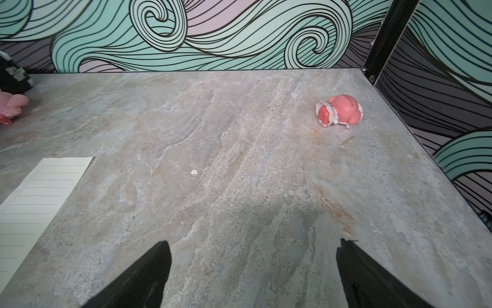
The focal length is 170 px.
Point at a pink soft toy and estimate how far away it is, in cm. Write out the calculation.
Pixel: (342, 109)
Edges: (316, 110), (362, 110)
Size in pixels = 362 - 316 = 46 px
True size ≈ 7.3 cm
Depth = focal length · true size / size in pixels = 170 · 7.3 / 46 = 27.0 cm
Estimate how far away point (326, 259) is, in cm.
16.3
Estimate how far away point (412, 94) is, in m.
0.309
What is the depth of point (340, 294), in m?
0.148
